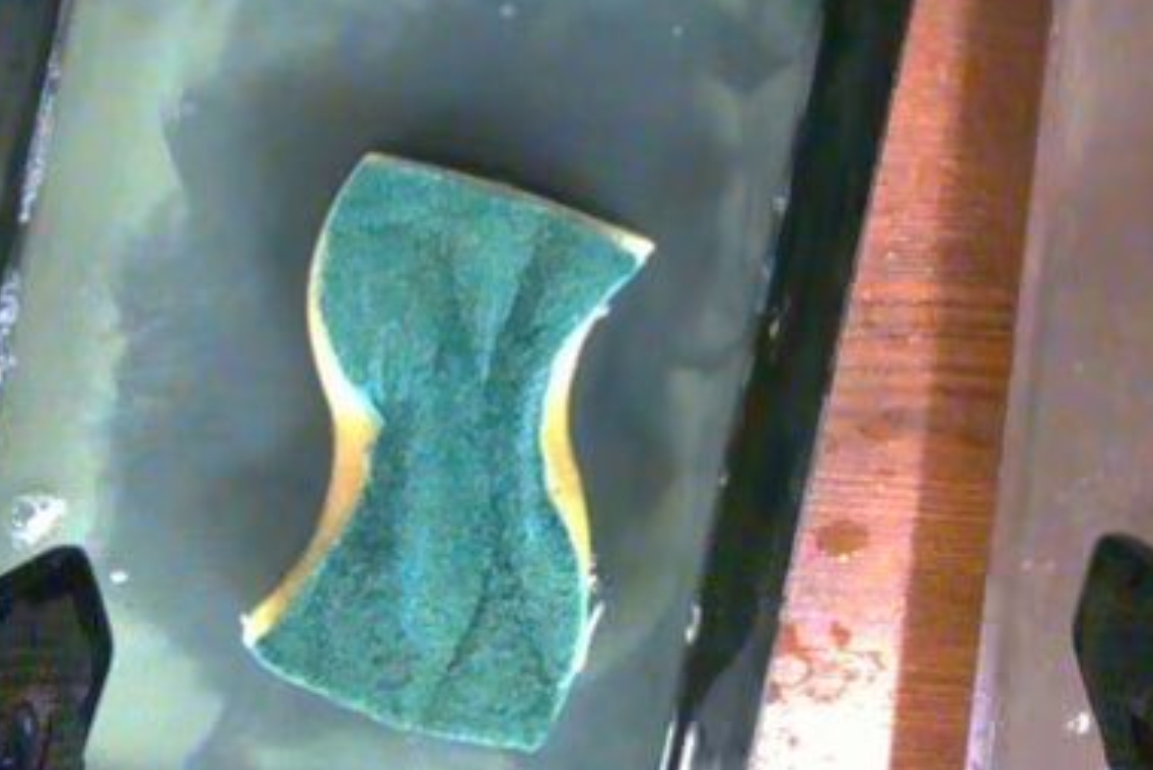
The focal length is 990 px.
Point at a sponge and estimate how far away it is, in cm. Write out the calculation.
Pixel: (424, 616)
Opposite edges: (398, 725), (499, 187)
Apparent size = √((499 - 398)² + (725 - 187)²) = 547 px
Actual size ≈ 11.5 cm
Depth = focal length · actual size / apparent size = 990 · 11.5 / 547 = 20.8 cm
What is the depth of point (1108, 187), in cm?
25.7
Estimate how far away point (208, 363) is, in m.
0.228
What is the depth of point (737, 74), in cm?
24.2
